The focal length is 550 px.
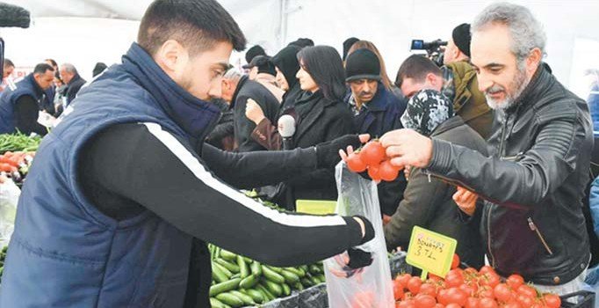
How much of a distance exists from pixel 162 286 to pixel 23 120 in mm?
6676

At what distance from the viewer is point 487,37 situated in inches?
82.8

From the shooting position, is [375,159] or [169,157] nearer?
[169,157]

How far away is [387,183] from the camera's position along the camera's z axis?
13.0 ft

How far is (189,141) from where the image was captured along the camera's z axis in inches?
63.3

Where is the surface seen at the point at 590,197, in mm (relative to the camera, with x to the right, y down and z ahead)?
(1605, 240, 3045)

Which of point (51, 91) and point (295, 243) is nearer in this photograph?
point (295, 243)

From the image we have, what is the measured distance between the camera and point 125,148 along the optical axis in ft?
4.33

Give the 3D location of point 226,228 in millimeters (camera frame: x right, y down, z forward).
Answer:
(-179, 181, 1351)

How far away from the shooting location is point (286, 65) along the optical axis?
485cm

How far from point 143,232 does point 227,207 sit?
25 cm

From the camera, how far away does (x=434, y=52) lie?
235 inches

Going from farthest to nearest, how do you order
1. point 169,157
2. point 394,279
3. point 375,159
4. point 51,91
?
point 51,91
point 394,279
point 375,159
point 169,157

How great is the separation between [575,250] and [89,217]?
1943 millimetres

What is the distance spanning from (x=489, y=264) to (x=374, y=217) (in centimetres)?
80

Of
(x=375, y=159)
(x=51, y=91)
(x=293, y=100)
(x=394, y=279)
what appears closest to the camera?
(x=375, y=159)

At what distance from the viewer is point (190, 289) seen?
1.68 metres

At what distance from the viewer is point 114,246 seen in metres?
1.39

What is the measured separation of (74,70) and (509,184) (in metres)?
8.99

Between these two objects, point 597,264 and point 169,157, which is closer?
point 169,157

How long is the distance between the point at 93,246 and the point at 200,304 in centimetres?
45

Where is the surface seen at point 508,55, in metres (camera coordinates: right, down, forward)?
(0.79, -0.37, 2.09)

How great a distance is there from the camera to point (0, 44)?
3.00m
